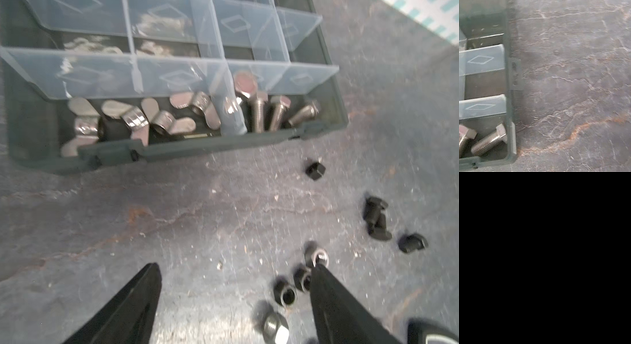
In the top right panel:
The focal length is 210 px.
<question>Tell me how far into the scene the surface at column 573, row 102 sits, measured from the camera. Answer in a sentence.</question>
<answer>Seen from the camera, the surface at column 573, row 102 lies at a depth of 285 millimeters.</answer>
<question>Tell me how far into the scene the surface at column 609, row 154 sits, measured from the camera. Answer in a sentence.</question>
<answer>Seen from the camera, the surface at column 609, row 154 lies at a depth of 254 millimeters.</answer>
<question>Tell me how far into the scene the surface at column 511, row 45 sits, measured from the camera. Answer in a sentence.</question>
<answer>Seen from the camera, the surface at column 511, row 45 lies at a depth of 332 millimeters.</answer>
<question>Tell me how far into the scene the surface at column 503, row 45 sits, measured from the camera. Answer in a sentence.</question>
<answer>Seen from the camera, the surface at column 503, row 45 lies at a depth of 268 millimeters.</answer>
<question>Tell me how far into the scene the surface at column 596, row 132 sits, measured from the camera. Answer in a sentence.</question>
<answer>Seen from the camera, the surface at column 596, row 132 lies at a depth of 266 millimeters.</answer>
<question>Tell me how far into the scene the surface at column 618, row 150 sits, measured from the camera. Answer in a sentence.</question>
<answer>Seen from the camera, the surface at column 618, row 150 lies at a depth of 255 millimeters.</answer>
